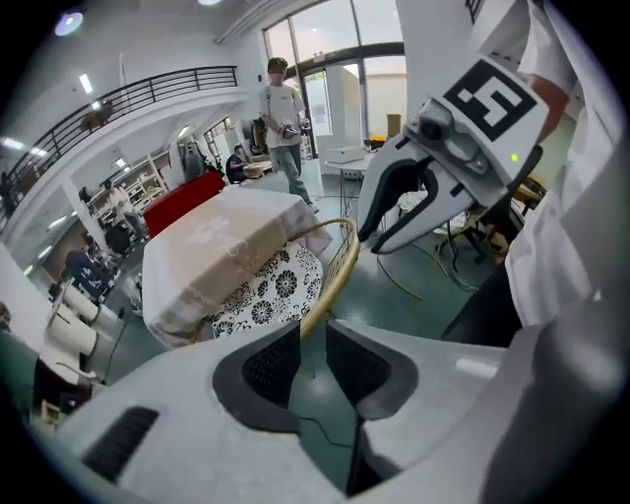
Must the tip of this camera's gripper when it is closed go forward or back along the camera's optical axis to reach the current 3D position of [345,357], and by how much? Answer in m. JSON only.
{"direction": "back", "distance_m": 0.031}

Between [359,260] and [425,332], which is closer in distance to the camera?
[425,332]

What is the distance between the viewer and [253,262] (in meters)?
0.449

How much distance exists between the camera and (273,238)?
1.578 ft

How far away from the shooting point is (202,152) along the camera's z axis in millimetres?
993

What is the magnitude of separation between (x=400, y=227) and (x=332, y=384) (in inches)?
32.59

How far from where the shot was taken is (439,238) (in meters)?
1.133

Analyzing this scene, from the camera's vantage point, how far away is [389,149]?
0.401ft

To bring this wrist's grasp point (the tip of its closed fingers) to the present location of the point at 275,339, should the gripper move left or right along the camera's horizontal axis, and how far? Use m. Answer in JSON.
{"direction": "left", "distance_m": 0.033}

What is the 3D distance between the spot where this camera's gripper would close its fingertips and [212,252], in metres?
0.402

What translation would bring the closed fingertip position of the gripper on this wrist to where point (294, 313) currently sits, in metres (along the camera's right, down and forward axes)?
(-0.065, 0.128, 0.281)

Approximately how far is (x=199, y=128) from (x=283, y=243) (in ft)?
20.093

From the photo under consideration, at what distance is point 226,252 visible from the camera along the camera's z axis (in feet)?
1.199

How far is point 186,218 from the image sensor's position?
62.5 cm

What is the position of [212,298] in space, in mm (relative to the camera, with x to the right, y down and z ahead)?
(-289, 141, 357)

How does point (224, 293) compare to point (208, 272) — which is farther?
point (224, 293)

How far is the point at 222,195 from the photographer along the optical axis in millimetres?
752

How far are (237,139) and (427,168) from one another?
18.462 ft

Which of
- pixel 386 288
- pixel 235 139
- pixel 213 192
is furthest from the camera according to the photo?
pixel 235 139

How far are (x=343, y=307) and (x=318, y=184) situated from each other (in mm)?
2112

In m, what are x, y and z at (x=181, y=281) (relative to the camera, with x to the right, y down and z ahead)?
(-0.347, 0.085, 0.306)

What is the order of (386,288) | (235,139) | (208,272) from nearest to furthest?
(208,272) → (386,288) → (235,139)

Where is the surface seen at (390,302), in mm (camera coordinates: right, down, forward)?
(469, 342, 847)

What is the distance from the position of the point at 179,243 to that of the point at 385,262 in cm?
122.5

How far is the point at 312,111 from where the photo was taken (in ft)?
10.249

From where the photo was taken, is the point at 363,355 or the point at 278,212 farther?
the point at 278,212

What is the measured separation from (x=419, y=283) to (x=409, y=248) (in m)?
0.348
